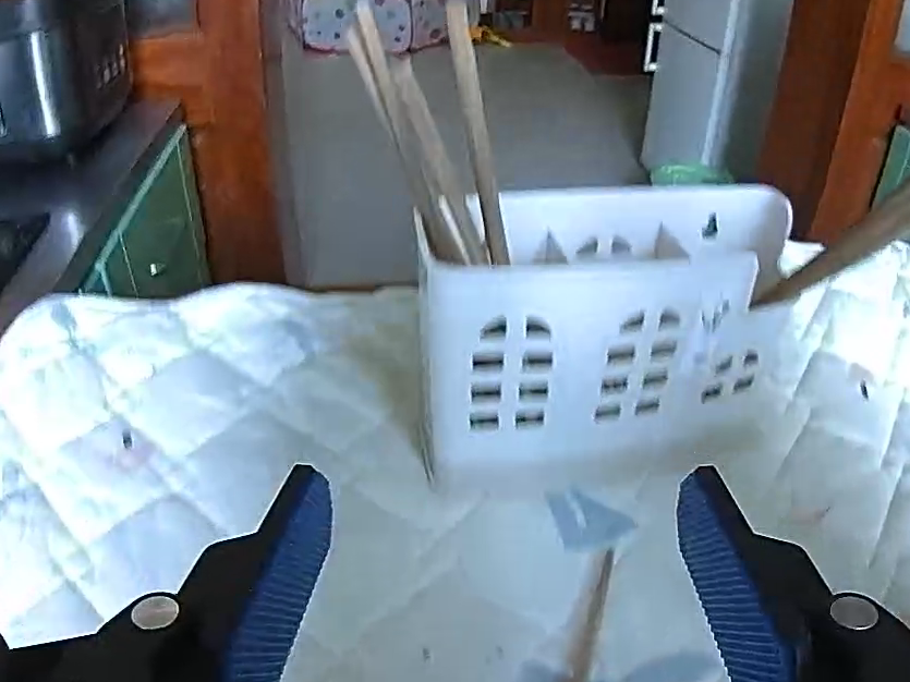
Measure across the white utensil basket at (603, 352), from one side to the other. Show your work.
True span ≈ 14.9 cm
Edge pixels: (602, 189), (613, 469)
Span in the image = √((613 − 602)² + (469 − 189)²) = 280 px
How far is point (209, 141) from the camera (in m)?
0.997
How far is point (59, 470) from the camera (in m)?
0.326
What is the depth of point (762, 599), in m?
0.078
